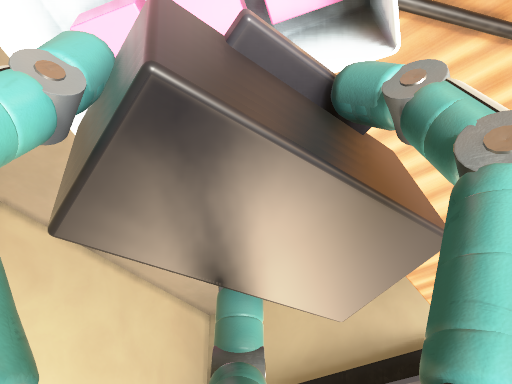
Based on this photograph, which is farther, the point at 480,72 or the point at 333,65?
the point at 480,72

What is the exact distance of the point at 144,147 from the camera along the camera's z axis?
0.083 m

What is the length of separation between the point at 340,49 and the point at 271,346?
1898 millimetres

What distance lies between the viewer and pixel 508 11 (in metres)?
0.391

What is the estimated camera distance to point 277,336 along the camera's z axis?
6.617 feet

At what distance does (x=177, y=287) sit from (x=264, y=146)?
2156 mm

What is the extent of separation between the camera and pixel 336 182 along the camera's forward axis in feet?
0.323

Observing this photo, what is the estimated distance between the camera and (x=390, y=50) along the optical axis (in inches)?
12.06

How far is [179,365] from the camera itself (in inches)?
79.24

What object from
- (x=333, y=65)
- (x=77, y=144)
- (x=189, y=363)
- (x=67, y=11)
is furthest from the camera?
(x=189, y=363)

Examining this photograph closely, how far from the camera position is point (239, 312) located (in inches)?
5.55

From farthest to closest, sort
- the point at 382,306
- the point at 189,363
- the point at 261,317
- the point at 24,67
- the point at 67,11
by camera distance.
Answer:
1. the point at 189,363
2. the point at 382,306
3. the point at 67,11
4. the point at 261,317
5. the point at 24,67

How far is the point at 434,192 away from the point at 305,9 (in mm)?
363

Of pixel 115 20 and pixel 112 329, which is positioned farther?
pixel 112 329

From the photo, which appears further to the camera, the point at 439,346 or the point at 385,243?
the point at 385,243

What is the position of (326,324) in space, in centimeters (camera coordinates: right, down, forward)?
(33.4, 62.7, 189.1)

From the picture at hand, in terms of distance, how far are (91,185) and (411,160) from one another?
50.5cm

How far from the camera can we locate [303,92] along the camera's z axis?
126 millimetres

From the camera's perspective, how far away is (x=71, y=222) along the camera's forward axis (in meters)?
0.093

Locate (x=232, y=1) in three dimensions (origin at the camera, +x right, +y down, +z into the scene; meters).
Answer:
(-0.019, -0.153, 0.320)

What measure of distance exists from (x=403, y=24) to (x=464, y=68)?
3.72 inches

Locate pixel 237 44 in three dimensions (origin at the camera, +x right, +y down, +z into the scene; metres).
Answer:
(-0.005, -0.041, 0.112)
